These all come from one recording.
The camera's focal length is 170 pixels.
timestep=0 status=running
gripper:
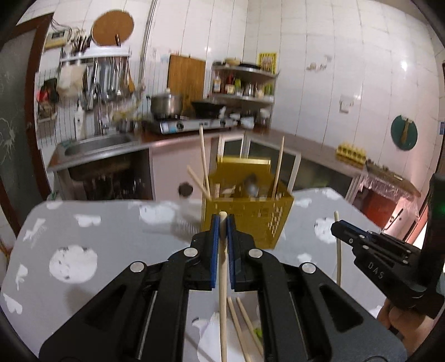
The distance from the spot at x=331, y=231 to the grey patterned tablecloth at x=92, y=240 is 42.0 cm.
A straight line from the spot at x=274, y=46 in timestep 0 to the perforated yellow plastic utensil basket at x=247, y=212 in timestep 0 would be 213.7 cm long.
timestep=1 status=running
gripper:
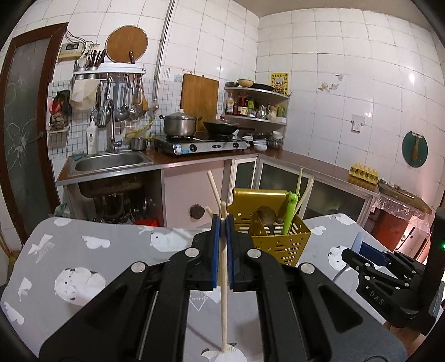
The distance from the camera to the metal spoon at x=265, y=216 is 30.9 cm.
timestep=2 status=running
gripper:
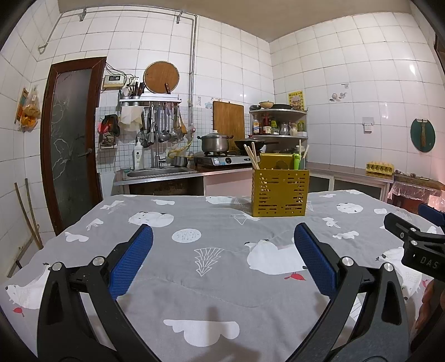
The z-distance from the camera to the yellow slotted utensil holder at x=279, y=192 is 43.3 cm.
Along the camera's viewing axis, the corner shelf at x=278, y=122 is 210.5 cm out.
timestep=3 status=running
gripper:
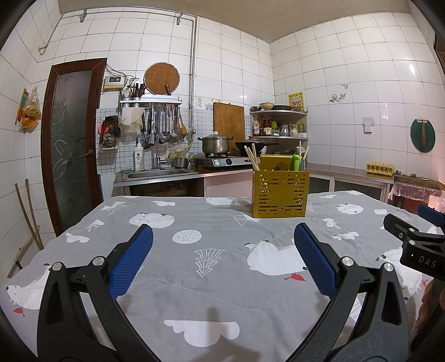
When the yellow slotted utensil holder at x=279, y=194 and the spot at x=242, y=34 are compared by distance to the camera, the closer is the yellow slotted utensil holder at x=279, y=194.
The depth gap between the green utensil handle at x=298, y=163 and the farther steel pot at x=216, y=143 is 97.1 cm.
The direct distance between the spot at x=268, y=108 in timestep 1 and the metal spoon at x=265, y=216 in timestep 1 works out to 173.8 cm.
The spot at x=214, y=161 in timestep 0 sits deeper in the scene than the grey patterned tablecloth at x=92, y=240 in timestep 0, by 115.2 cm.
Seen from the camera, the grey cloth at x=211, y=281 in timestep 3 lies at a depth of 21.4 cm.
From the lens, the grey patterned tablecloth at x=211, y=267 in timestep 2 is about 24.5 cm away.
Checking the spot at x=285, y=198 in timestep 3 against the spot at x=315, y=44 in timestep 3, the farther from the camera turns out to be the spot at x=315, y=44 in timestep 3.
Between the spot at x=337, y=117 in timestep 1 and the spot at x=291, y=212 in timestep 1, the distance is 165.9 cm.
